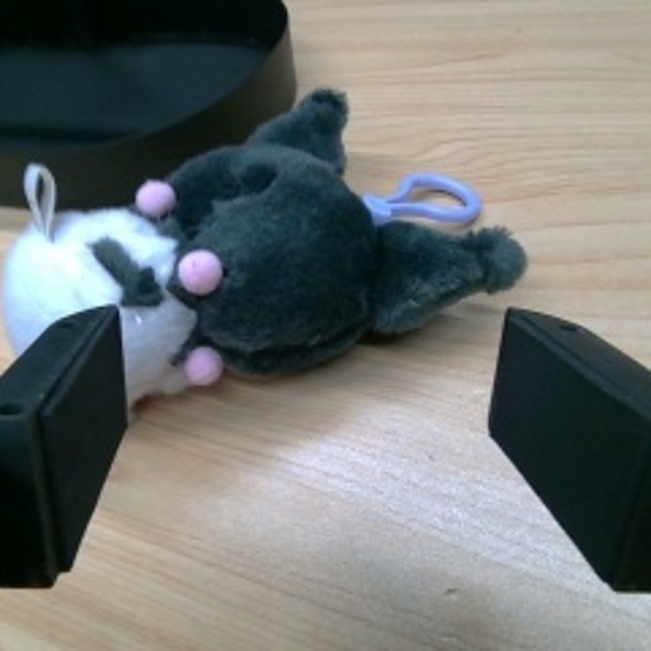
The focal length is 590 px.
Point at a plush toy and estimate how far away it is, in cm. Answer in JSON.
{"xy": [250, 267], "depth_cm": 13.9}
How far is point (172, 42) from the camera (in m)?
0.329
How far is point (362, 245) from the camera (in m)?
0.148
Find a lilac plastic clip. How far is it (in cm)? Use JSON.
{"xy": [446, 183], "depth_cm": 20.7}
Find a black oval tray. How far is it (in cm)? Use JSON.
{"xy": [93, 88], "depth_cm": 31.3}
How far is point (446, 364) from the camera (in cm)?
16.1
